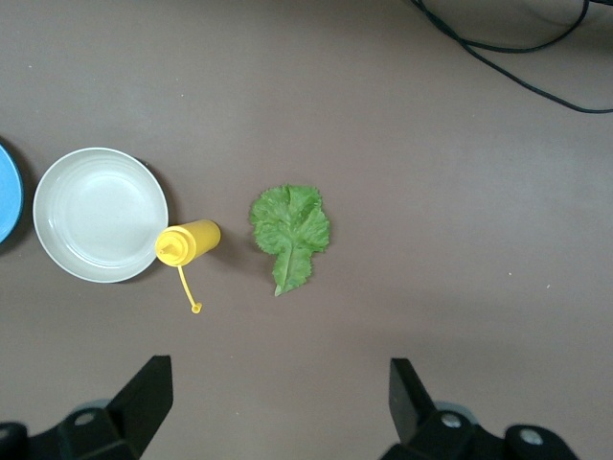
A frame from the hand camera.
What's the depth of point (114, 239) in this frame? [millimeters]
Looks like 565 mm.

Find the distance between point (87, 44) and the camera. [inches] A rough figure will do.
21 in from the camera.

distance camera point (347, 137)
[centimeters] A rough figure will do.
Roughly 55 cm.

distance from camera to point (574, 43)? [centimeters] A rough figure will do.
Depth: 54 cm.

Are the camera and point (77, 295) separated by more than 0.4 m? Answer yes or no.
Yes

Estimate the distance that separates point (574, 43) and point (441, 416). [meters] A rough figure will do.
I get 0.65 m.

